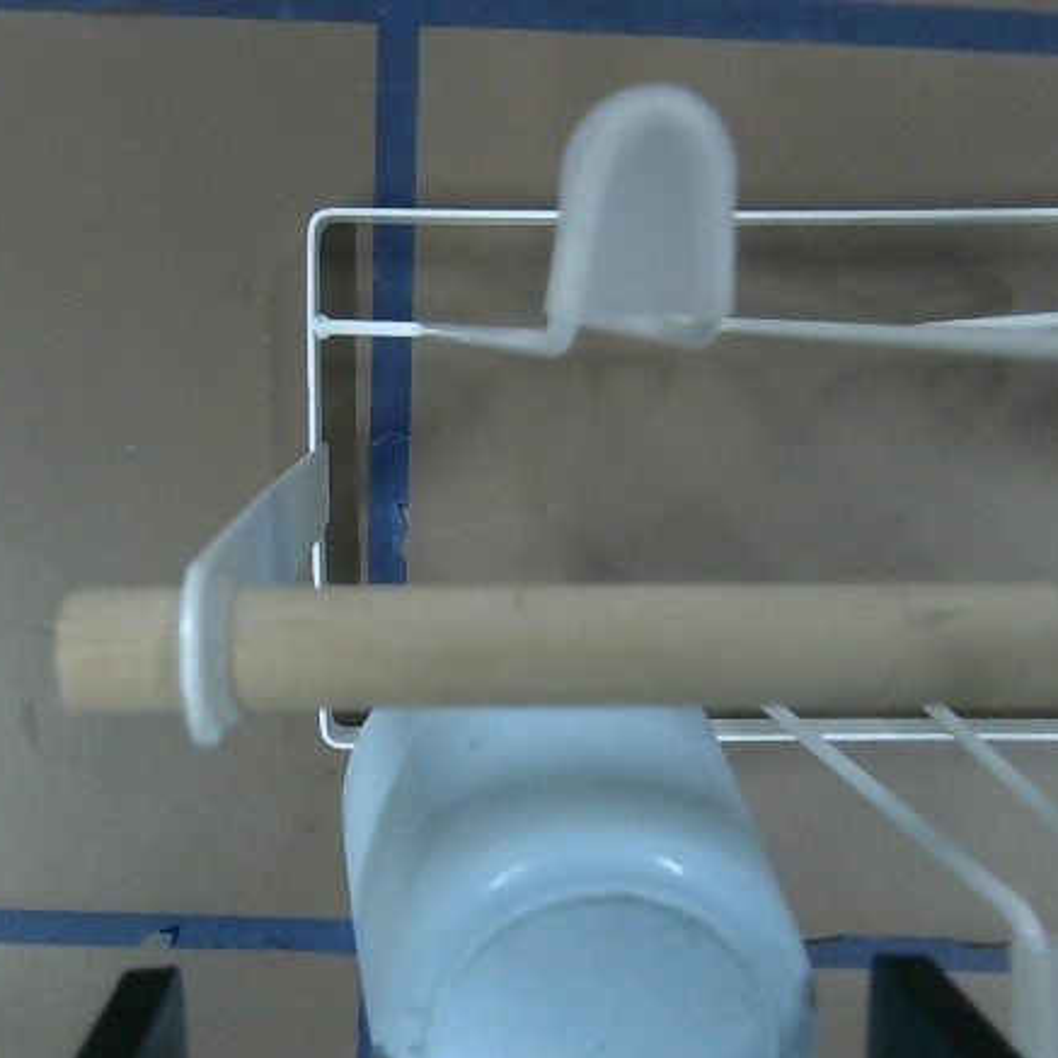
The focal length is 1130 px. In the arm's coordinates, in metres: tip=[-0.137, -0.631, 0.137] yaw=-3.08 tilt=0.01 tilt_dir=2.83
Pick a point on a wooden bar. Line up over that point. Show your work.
Wooden bar: at (625, 645)
Going straight down, the gripper lands at: (518, 986)
Offset right in the image ≈ 0.009 m
Offset up in the image ≈ 0.056 m
Image right, in the arm's axes = (cos(yaw), sin(yaw)) = (cos(-3.08), sin(-3.08)) = (-0.998, -0.062)
Image up, in the arm's axes = (-sin(yaw), cos(yaw)) = (0.062, -0.998)
Move = offset right × image right + offset up × image up = 0.009 × (-0.998, -0.062) + 0.056 × (0.062, -0.998) = (-0.006, -0.056) m
Target = tip + move = (-0.137, -0.631) + (-0.006, -0.056) = (-0.143, -0.687) m
Distance to move = √((-0.006)² + (-0.056)²) = 0.056 m
Lined up to begin with (within 0.02 m)? 0.056 ≥ 0.02, so no
